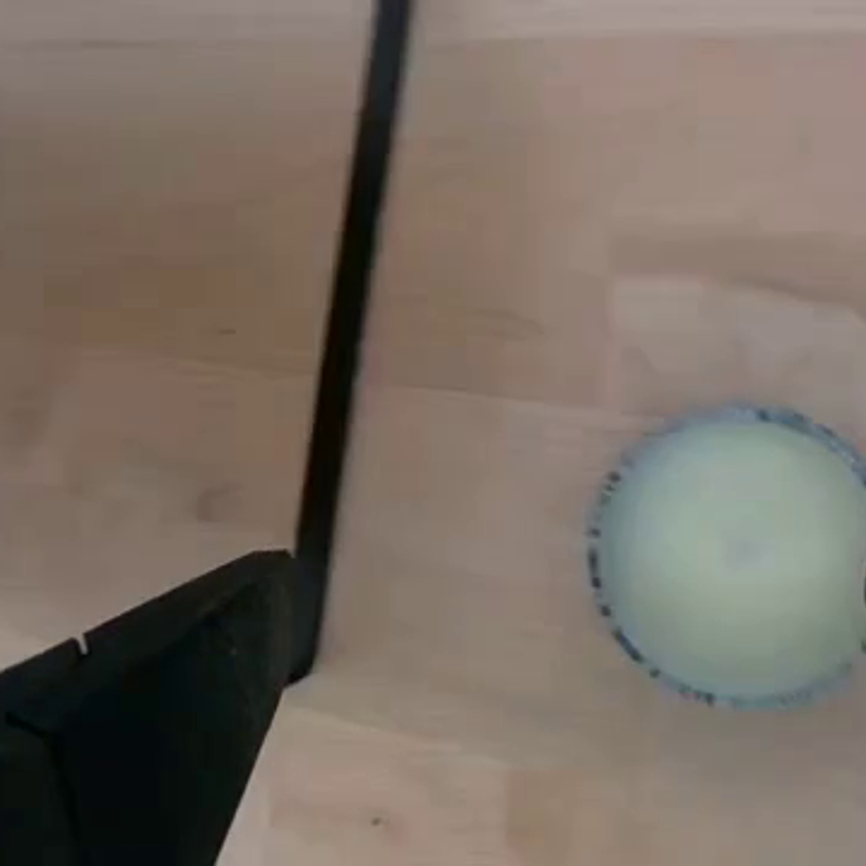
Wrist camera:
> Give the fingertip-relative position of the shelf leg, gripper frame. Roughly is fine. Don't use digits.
Six centimetres to the left; one centimetre up; thirteen centimetres forward
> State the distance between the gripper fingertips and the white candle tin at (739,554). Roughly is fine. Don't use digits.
Six centimetres
